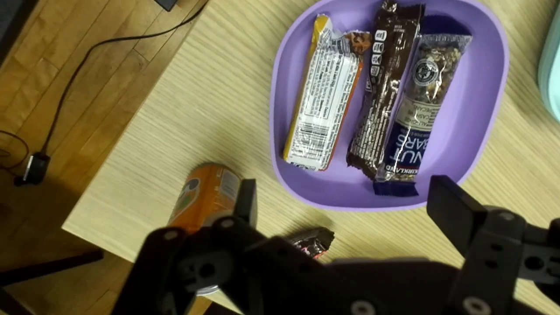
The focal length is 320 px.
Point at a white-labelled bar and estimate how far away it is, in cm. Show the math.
Location: (321, 105)
Edges: (297, 166), (342, 32)
Apparent size = √((342 - 297)² + (166 - 32)²) = 141 px
Physical size ≈ 11.4 cm
Depth = focal length × physical size / apparent size = 320 × 11.4 / 141 = 25.9 cm
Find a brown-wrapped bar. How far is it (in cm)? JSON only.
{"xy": [384, 87], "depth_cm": 24.2}
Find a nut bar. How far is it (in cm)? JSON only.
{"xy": [420, 109], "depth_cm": 25.9}
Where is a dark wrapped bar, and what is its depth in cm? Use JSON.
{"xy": [310, 241], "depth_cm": 31.8}
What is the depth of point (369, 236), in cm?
35.1
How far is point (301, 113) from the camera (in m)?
0.255
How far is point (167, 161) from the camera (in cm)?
29.9
